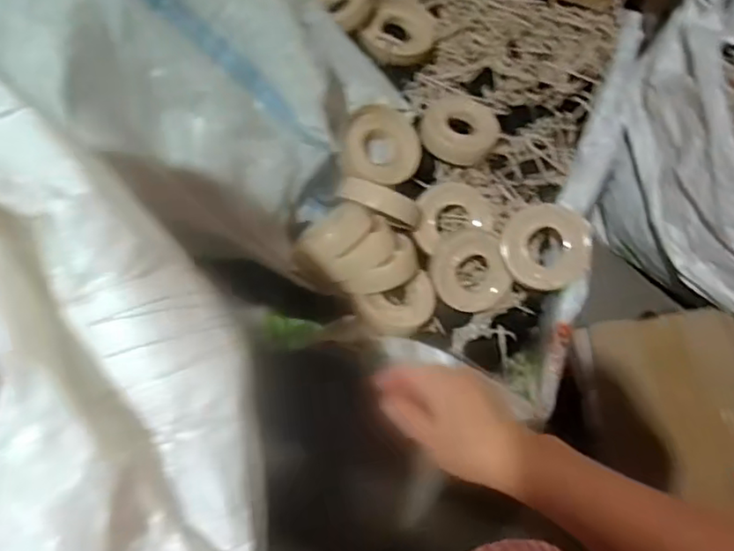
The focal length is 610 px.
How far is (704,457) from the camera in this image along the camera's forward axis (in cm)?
101.1

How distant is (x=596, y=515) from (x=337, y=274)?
70.8cm

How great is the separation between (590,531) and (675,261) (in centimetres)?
87.6

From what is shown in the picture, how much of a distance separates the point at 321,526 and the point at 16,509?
2.493 feet

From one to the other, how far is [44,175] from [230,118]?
0.646 m

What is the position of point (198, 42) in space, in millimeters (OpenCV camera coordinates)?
(-267, -371, 968)

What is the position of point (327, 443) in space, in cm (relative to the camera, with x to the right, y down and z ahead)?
(-6.7, 28.4, 105.3)

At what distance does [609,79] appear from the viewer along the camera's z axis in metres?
1.205

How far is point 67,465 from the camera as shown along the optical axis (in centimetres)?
35.5

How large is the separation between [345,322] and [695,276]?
63.6cm

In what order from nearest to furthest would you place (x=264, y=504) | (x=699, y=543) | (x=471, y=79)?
(x=699, y=543) → (x=264, y=504) → (x=471, y=79)

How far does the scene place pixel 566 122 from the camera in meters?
1.259

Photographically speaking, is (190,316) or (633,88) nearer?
(190,316)

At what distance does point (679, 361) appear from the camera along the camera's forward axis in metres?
1.048

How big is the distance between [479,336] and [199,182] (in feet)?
1.946

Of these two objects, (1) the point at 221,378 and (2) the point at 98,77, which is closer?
(1) the point at 221,378

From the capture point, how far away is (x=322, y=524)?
3.414ft

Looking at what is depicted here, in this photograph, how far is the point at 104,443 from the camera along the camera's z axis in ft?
1.232

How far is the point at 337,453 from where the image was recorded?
3.454 ft

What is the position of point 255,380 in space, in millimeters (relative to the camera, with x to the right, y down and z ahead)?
(-188, 176, 1046)

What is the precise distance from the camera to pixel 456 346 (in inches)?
48.04

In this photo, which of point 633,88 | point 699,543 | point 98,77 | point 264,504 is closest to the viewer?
point 699,543
